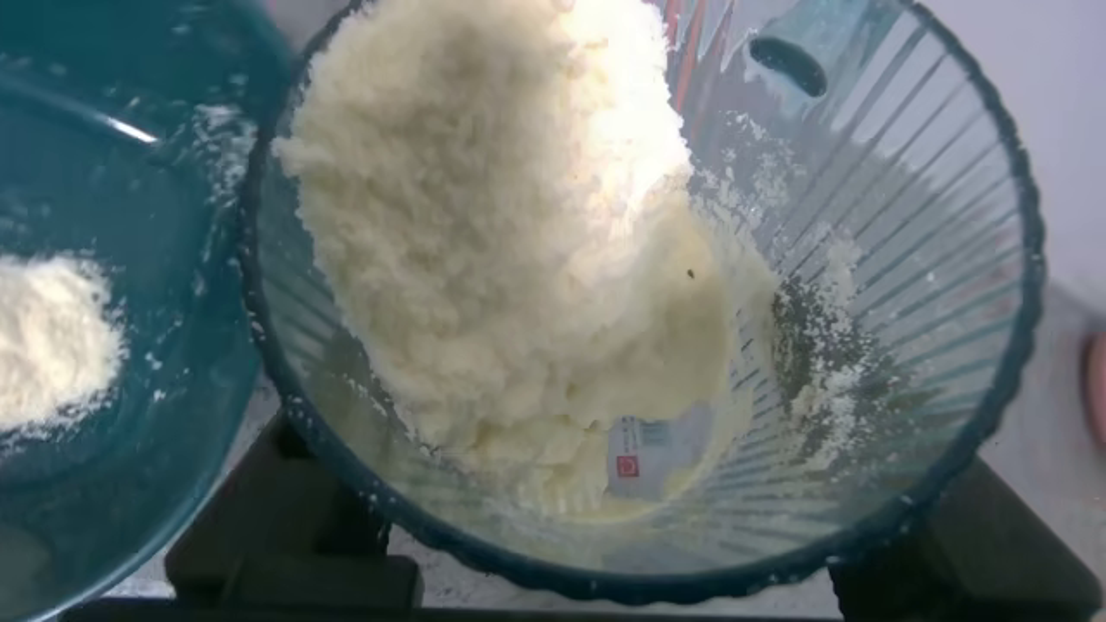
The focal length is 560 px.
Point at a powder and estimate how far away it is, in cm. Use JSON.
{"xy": [59, 336], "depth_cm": 20.7}
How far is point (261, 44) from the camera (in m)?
0.19
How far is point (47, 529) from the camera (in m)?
0.17
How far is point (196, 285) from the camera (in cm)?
23.1
